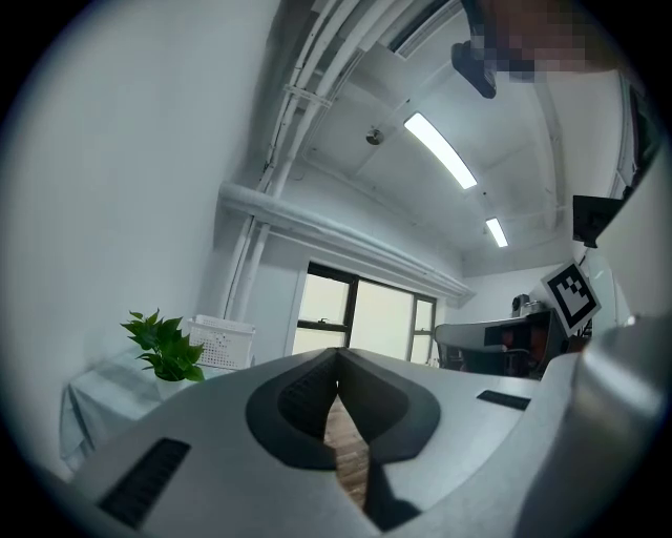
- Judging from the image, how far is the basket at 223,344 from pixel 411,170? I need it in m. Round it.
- 3.0 m
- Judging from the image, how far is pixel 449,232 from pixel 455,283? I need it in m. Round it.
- 1.3 m
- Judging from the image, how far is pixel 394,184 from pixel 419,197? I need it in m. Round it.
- 0.6 m
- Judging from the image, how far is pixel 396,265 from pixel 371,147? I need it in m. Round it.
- 1.8 m
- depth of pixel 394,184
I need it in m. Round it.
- 2.5 m
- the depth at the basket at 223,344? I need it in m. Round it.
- 0.7 m
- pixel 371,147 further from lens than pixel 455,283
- no
